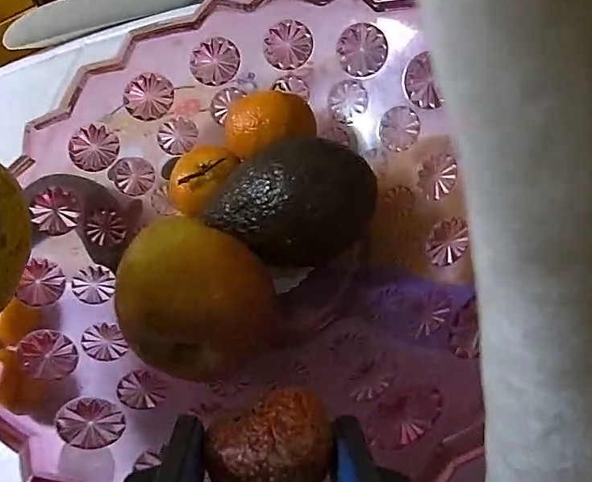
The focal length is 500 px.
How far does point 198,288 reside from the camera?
0.169m

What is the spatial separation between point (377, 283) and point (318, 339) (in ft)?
0.121

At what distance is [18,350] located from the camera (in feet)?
0.631

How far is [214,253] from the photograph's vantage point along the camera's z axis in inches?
6.89

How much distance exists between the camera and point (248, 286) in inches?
6.95

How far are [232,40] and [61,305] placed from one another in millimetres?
172

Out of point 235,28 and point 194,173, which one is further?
point 235,28

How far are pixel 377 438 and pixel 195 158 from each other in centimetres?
16.2

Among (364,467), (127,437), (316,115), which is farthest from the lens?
(316,115)

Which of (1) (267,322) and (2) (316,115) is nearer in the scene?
(1) (267,322)

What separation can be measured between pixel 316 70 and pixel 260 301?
14.4cm

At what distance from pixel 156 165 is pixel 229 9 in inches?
3.97

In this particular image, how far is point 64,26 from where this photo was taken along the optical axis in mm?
418

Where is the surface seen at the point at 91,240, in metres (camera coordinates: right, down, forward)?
(-0.109, -0.002, 0.249)

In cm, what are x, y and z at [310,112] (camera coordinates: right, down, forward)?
(0.7, -6.3, 23.5)

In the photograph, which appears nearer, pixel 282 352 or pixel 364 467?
pixel 364 467

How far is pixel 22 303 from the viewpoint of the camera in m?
0.210

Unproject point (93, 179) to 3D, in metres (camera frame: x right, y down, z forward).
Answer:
(-0.112, -0.036, 0.258)

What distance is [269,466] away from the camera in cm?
10.4

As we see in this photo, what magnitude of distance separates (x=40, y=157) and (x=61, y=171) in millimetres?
15

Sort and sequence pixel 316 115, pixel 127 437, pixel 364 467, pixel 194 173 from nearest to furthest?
pixel 364 467 < pixel 127 437 < pixel 194 173 < pixel 316 115

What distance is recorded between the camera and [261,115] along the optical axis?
0.755ft

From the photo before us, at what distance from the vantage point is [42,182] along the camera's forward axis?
0.243 m
